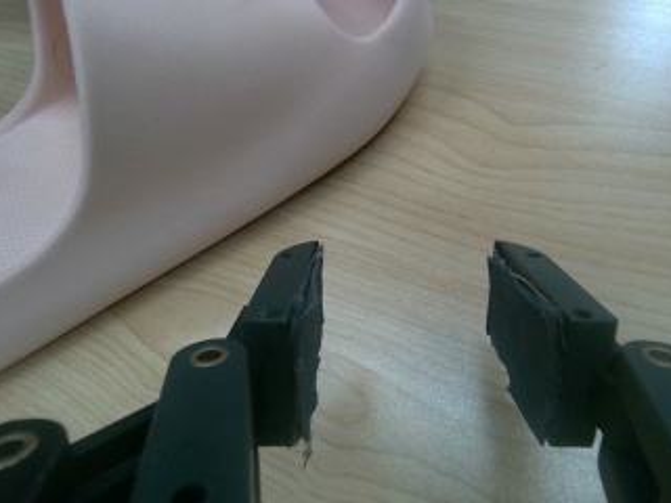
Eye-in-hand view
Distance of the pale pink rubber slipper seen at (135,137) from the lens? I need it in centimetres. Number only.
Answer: 12.6
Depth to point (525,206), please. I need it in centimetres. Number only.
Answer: 14.5
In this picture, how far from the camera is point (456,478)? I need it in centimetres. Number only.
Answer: 10.5
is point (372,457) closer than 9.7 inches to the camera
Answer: yes
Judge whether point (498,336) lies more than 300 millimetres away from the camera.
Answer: no
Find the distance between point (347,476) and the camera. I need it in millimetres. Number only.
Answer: 110
